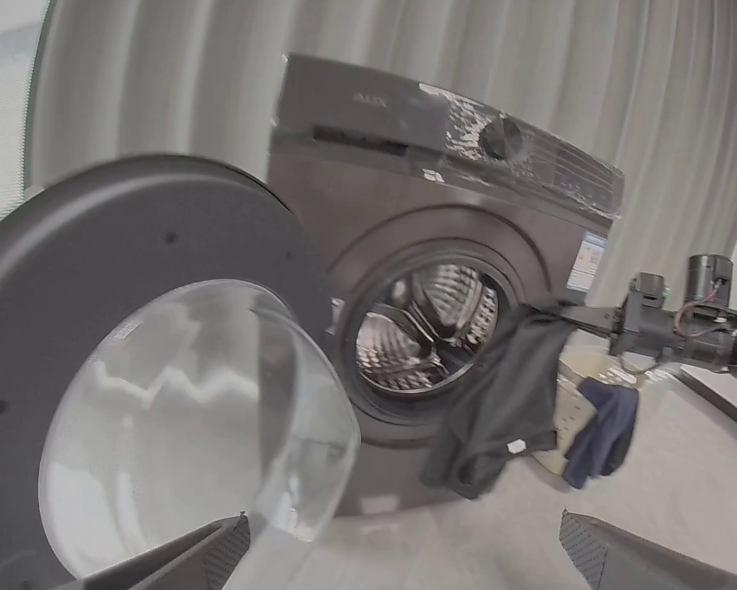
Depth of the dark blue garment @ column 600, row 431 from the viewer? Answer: It's about 700 mm away.
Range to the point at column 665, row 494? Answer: Its depth is about 755 mm.
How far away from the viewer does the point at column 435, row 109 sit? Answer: 399 mm.
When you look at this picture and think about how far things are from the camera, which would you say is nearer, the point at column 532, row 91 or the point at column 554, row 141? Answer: I'd say the point at column 554, row 141.
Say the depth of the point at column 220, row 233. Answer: Estimated at 221 mm.
